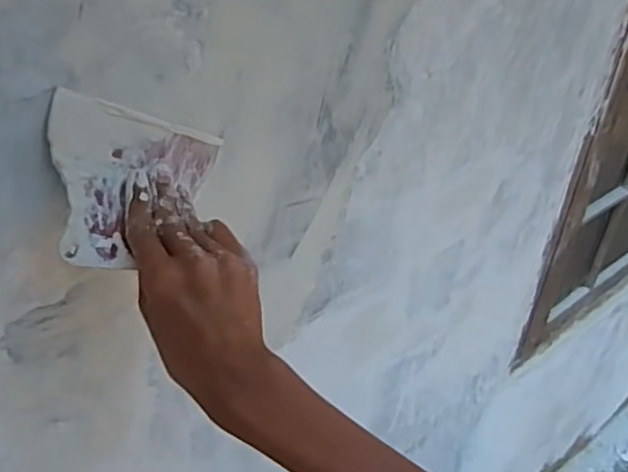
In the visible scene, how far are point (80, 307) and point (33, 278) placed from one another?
0.157 feet

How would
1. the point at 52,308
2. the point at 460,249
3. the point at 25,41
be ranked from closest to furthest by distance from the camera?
the point at 25,41
the point at 52,308
the point at 460,249

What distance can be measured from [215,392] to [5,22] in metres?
0.23

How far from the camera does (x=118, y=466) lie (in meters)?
0.57

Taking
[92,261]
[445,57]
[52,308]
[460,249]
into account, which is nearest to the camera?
[92,261]

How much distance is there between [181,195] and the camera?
42.8cm

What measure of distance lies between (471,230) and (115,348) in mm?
452

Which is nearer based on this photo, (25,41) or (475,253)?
(25,41)

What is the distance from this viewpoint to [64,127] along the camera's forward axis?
374 millimetres

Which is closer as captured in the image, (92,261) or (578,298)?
(92,261)

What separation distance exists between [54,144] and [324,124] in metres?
0.21

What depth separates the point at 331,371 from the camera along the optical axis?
705 millimetres

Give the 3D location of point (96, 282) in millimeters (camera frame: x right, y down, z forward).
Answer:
(-154, 33, 452)

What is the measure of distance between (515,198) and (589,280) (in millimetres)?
508

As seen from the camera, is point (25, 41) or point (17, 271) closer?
point (25, 41)

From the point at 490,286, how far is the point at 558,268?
0.23 meters

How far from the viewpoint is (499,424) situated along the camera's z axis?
4.125 ft

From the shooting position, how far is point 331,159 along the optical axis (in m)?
0.54

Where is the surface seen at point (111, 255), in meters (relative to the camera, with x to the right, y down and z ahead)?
(-0.123, 0.012, 0.386)

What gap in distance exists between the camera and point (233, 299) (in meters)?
0.37

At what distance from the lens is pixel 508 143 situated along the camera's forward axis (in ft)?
2.34

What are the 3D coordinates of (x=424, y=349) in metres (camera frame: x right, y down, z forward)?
(0.148, 0.152, 0.851)

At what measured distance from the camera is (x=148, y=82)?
0.40 metres
